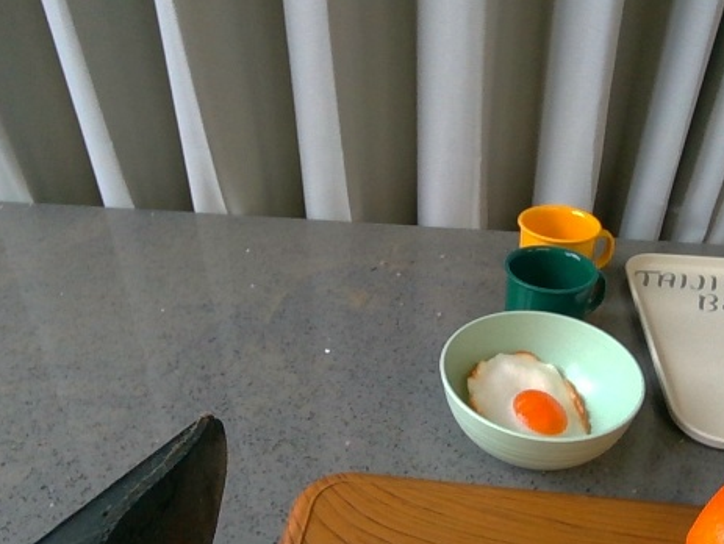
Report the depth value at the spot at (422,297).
0.574 metres
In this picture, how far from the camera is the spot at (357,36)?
0.620 metres
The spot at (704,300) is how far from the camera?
0.554 metres
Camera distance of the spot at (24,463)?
0.417 metres
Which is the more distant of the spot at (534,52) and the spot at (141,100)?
the spot at (141,100)
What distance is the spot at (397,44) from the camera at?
0.644 metres
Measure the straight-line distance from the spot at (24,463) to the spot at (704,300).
0.564 metres
